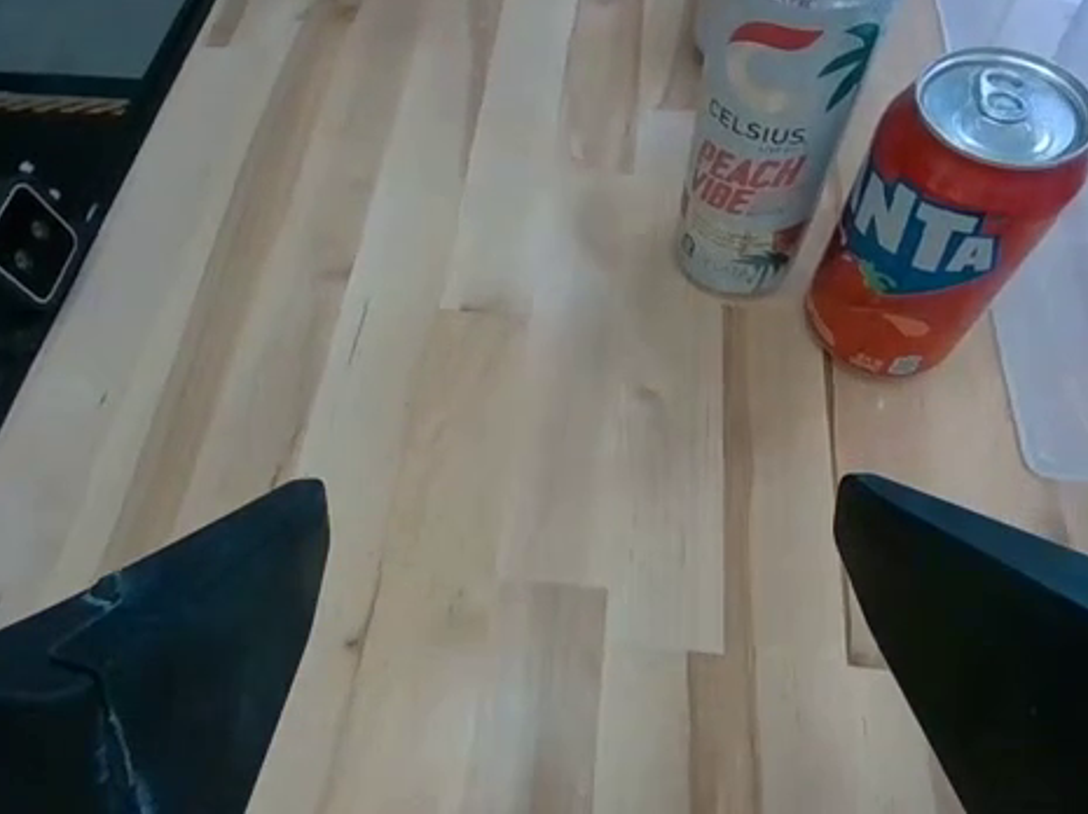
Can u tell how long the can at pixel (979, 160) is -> 13 centimeters
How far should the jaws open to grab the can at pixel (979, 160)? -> 6 centimeters
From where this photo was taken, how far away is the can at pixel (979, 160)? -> 22 centimeters
